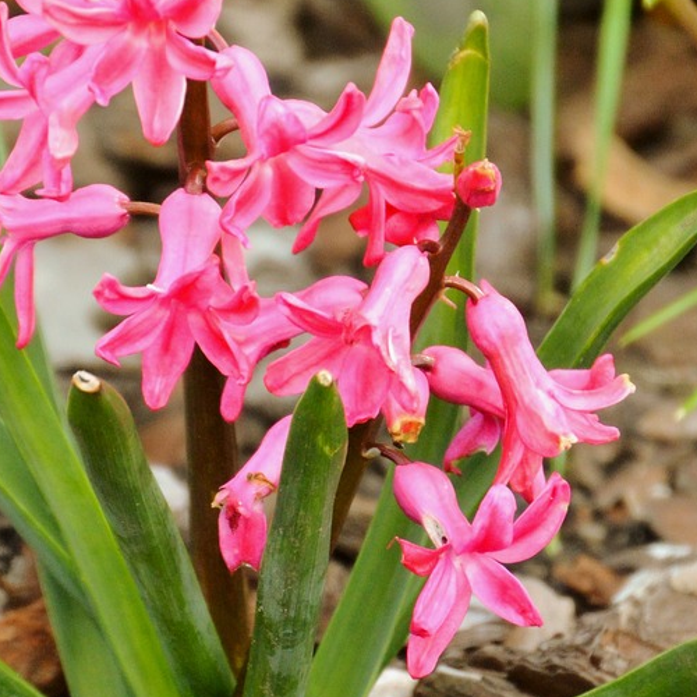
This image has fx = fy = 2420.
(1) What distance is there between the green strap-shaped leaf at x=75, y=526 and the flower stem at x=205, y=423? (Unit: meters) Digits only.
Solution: 0.039
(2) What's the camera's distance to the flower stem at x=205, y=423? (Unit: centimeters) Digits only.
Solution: 46.0
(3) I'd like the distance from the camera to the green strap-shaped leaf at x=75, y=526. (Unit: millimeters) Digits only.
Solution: 479
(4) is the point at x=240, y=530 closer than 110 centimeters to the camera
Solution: yes
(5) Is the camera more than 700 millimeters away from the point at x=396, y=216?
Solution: no
